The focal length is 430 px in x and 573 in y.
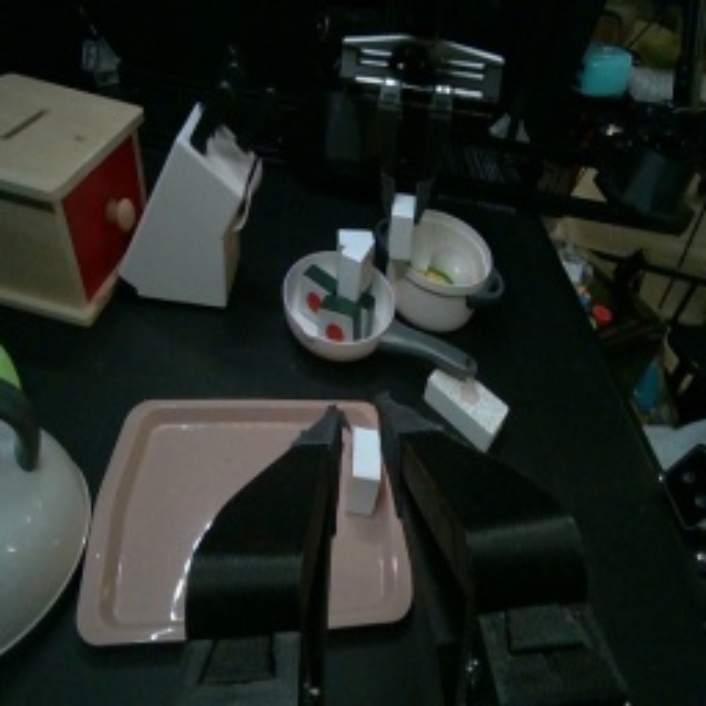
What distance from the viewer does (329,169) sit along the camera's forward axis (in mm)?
664

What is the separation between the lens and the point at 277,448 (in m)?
0.387

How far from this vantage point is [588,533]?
38.7 cm

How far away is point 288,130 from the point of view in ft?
2.254

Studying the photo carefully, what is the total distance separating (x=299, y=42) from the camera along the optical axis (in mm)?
682

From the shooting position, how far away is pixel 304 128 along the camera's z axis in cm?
67.1
